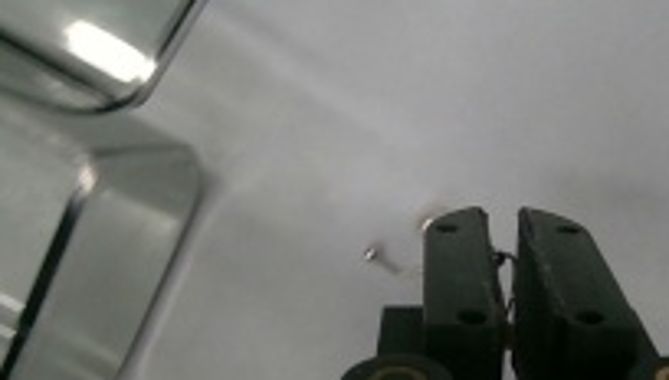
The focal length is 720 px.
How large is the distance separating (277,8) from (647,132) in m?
0.069

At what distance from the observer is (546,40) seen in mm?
121

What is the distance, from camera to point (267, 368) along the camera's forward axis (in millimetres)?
139

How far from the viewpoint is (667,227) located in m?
0.120

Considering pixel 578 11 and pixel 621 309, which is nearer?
pixel 621 309

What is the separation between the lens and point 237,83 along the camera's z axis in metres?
0.134

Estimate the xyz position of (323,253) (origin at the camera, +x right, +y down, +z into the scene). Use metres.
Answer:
(-0.002, 0.012, 0.134)

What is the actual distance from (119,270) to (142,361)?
0.019 metres

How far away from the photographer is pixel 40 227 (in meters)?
0.146

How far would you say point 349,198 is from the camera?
132 mm

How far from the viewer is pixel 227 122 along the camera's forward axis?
13.5 cm

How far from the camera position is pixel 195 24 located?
13.5 centimetres

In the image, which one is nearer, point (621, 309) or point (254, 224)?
point (621, 309)

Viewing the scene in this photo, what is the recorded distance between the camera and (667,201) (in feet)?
0.391

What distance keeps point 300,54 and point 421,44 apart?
0.022 meters

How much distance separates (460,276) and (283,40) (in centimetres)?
6.6

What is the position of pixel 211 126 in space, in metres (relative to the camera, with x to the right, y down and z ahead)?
(-0.022, -0.011, 0.136)

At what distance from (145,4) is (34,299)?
6.1cm

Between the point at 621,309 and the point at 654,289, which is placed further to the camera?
the point at 654,289

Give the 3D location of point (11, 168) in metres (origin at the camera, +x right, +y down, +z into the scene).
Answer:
(-0.060, -0.004, 0.145)
